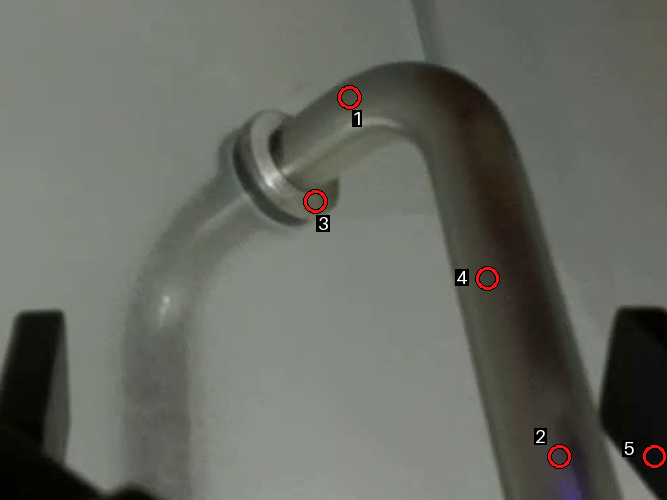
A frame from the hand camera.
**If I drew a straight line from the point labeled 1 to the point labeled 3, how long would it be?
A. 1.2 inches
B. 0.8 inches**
A. 1.2 inches

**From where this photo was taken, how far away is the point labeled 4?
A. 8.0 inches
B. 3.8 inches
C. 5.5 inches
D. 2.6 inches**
A. 8.0 inches

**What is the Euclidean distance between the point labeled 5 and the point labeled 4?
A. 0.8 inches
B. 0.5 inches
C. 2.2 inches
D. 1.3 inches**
C. 2.2 inches

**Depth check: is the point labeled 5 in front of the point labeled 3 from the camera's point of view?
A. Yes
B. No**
A. Yes

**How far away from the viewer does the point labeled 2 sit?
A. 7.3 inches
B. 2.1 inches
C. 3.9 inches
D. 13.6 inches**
A. 7.3 inches

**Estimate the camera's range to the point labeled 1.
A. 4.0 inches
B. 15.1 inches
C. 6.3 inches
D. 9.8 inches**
D. 9.8 inches

